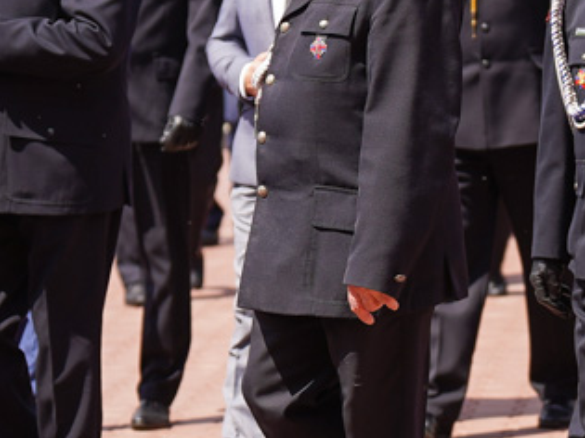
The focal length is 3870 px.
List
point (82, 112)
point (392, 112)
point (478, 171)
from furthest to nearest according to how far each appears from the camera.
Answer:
point (478, 171)
point (82, 112)
point (392, 112)

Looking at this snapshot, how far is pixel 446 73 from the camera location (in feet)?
31.2

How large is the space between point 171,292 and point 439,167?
6.12 metres

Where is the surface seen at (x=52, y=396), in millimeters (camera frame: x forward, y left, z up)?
(12148, 750, -556)

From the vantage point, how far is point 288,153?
32.0 feet

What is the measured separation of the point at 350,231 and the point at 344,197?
9 cm

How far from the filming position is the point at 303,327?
9818 millimetres

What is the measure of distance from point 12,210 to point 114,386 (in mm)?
5216

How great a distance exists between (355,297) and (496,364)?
27.5 feet

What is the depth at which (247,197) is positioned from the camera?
43.6ft

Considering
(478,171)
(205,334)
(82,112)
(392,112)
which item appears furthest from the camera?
(205,334)

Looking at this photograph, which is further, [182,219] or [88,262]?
[182,219]

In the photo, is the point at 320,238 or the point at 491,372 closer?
the point at 320,238

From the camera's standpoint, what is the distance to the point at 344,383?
31.7ft

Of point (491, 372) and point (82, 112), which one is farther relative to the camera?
point (491, 372)

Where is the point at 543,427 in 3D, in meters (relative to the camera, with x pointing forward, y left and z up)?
(15.34, -1.00, -0.83)

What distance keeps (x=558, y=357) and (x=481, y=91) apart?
1.15 meters

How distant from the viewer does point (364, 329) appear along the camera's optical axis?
9.60 metres

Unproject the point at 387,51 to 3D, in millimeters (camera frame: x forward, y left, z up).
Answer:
(9439, -231, 410)

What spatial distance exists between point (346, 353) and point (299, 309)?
167 millimetres

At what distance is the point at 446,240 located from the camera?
9.79 m

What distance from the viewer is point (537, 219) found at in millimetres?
11035

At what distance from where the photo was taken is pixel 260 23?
42.2 feet
